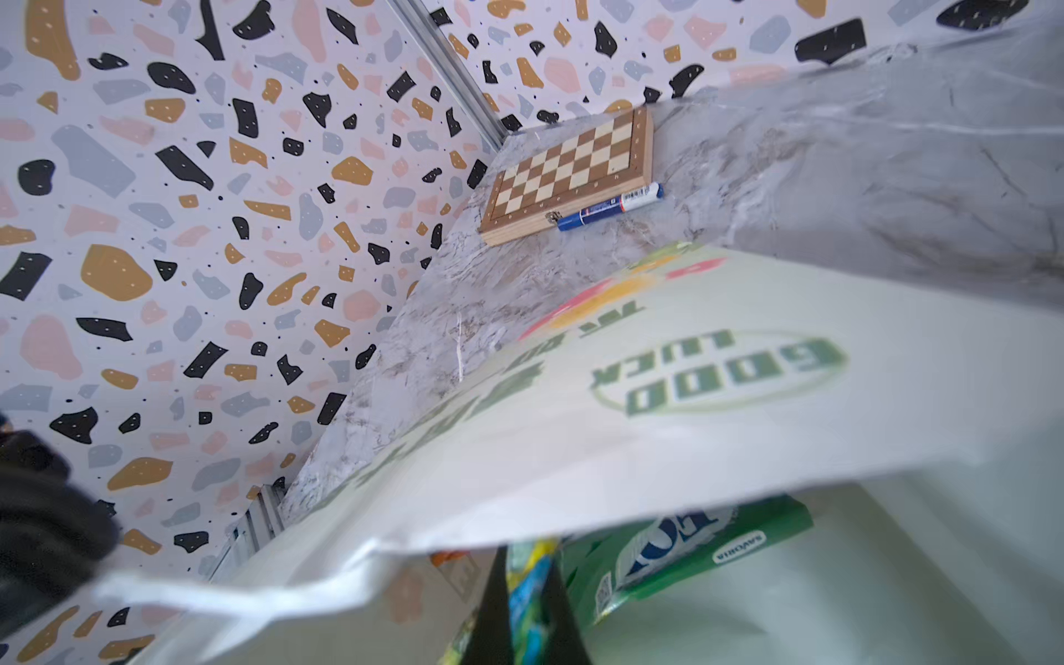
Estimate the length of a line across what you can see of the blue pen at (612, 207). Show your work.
True size: about 13.0 cm
Opposite edges: (558, 228), (662, 188)
Size in the image = sqrt((662 - 558)^2 + (228 - 188)^2) = 111 px
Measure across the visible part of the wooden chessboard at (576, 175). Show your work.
True size: about 24.6 cm
Opposite edges: (482, 218), (652, 141)
Size in the image = sqrt((652 - 482)^2 + (218 - 141)^2) = 187 px
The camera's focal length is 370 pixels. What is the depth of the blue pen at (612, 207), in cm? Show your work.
Depth = focal length * true size / size in the image = 370 * 13.0 / 111 = 43.3 cm
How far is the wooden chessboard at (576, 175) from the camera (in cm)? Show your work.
Depth = focal length * true size / size in the image = 370 * 24.6 / 187 = 48.7 cm
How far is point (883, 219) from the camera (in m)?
0.28
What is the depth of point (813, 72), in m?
0.39
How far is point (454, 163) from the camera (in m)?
0.72
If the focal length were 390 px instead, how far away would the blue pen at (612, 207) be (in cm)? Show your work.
Depth = focal length * true size / size in the image = 390 * 13.0 / 111 = 45.7 cm
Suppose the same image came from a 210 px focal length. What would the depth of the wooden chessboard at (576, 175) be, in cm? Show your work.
Depth = focal length * true size / size in the image = 210 * 24.6 / 187 = 27.6 cm
